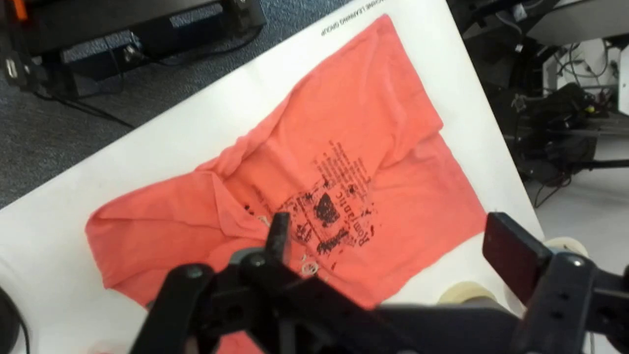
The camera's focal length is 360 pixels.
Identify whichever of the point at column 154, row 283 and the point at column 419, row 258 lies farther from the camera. the point at column 419, row 258
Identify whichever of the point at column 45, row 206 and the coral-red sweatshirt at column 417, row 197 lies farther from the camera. the coral-red sweatshirt at column 417, row 197
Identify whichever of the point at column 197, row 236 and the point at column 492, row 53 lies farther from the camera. the point at column 492, row 53
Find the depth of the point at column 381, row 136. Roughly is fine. approximately 55 cm
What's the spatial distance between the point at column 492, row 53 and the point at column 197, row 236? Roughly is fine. approximately 115 cm
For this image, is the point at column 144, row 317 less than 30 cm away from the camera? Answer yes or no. no
